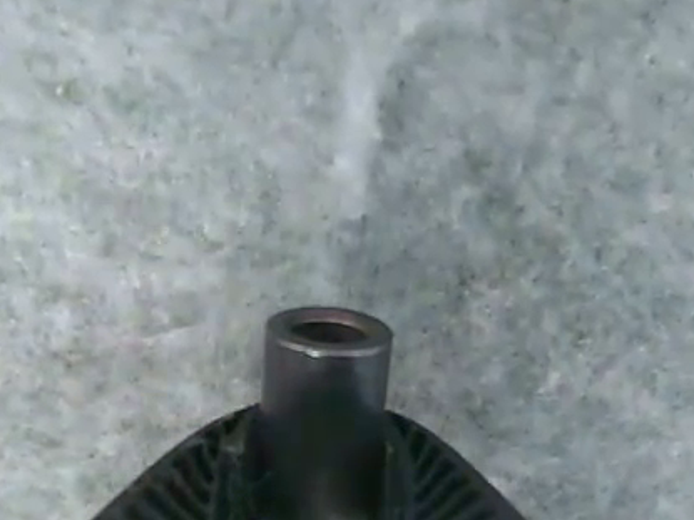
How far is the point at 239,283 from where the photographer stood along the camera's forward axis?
0.456ft

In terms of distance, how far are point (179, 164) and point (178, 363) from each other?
0.036 metres

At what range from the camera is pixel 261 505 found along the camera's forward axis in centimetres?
11.8

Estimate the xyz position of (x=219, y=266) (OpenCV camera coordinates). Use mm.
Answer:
(-23, 1, 139)

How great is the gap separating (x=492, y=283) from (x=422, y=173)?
24 millimetres

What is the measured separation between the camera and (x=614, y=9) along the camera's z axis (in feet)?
0.463

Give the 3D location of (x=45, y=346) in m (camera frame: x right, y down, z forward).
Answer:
(-0.055, 0.016, 0.137)

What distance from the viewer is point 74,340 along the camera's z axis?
138 millimetres

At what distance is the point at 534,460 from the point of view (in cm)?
14.3

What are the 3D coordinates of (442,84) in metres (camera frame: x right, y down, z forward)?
(0.017, -0.032, 0.140)

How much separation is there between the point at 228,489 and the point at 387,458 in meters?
0.025

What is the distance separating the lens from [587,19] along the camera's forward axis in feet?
0.462

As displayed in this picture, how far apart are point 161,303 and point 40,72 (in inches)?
1.80

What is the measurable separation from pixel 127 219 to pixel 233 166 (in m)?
0.021

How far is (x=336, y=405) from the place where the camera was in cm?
11.0

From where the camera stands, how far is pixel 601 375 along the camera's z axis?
0.143 m

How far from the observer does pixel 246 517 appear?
0.114 m

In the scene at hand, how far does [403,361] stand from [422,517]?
43mm
